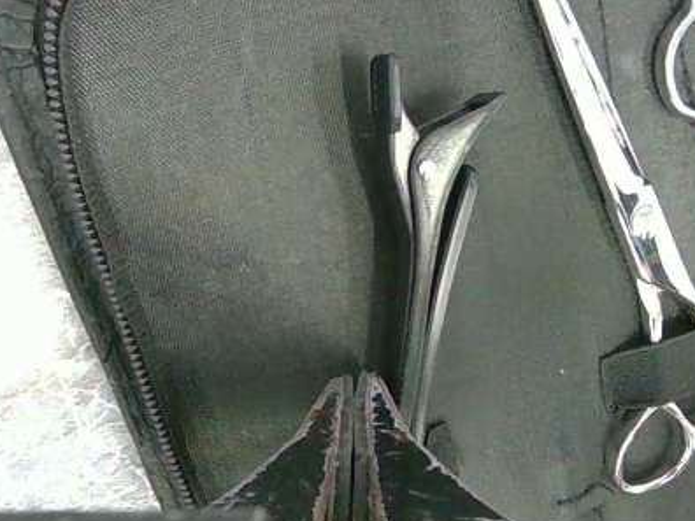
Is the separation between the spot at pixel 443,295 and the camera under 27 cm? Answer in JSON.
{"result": true}
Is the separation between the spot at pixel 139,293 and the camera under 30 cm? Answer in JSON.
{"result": true}
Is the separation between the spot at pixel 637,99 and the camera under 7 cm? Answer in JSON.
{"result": false}
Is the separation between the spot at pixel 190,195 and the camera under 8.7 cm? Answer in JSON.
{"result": false}
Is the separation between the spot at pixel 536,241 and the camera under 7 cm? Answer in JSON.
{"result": false}
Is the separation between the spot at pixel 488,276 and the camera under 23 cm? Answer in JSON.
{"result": true}
